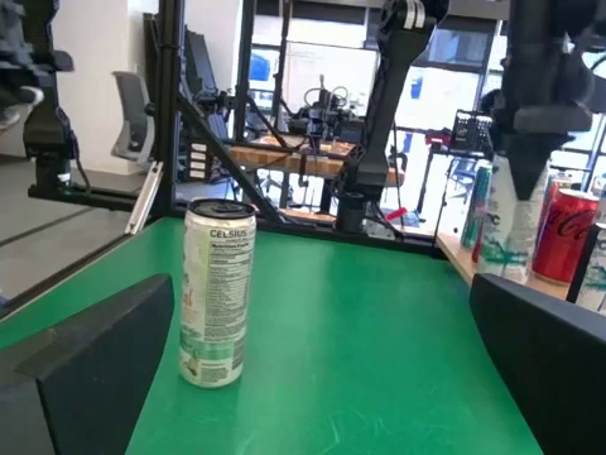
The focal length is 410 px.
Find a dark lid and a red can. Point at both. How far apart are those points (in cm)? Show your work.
Dark lid: pixel (221, 209), depth ≈ 33.4 cm
Red can: pixel (575, 206), depth ≈ 53.2 cm
Offset across the image ≈ 42.7 cm
Depth offset = 53.2 - 33.4 = 19.8 cm
Distance = sqrt(offset across the image^2 + depth offset^2) = sqrt(42.7^2 + 19.8^2) = 47.1 cm
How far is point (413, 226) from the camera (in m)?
0.868
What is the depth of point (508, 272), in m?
0.475
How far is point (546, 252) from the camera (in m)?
0.568
